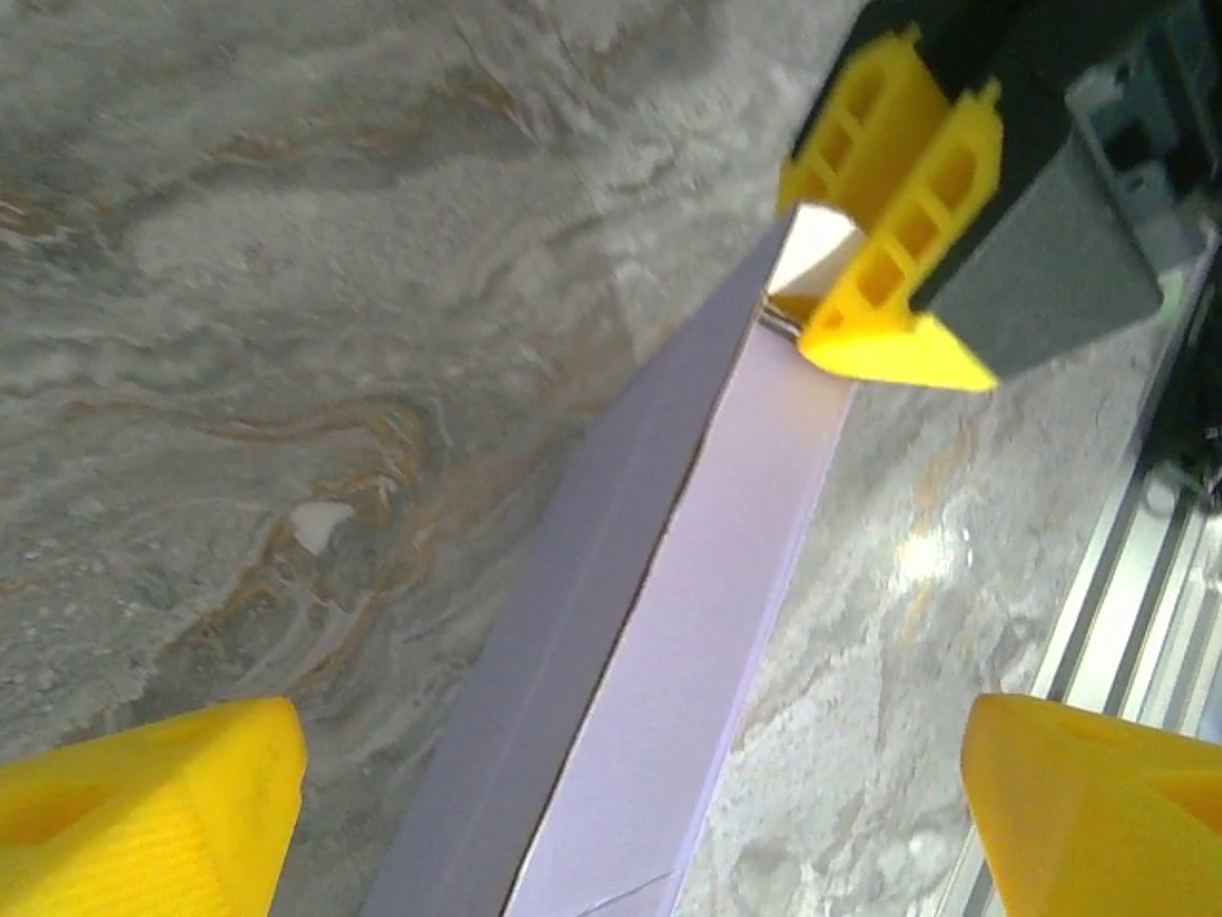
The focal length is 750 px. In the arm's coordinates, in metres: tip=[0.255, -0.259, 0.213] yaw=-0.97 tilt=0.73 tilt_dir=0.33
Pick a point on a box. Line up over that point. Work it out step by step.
Box: pixel (659, 633)
Where the gripper would land: (573, 714)
Error right in the picture ≈ 0.017 m
Error up in the picture ≈ 0.014 m
Picture right, in the arm's axes = (cos(yaw), sin(yaw)) = (cos(-0.97), sin(-0.97)) = (0.565, -0.825)
Picture up, in the arm's axes = (-sin(yaw), cos(yaw)) = (0.825, 0.565)
Move = error right × picture right + error up × picture up = 0.017 × (0.565, -0.825) + 0.014 × (0.825, 0.565) = (0.021, -0.006) m
Target = tip + move = (0.255, -0.259) + (0.021, -0.006) = (0.276, -0.265) m
Distance to move = √(0.021² + (-0.006)²) = 0.022 m
Already lined up (within 0.02 m)? 0.022 ≥ 0.02, so no
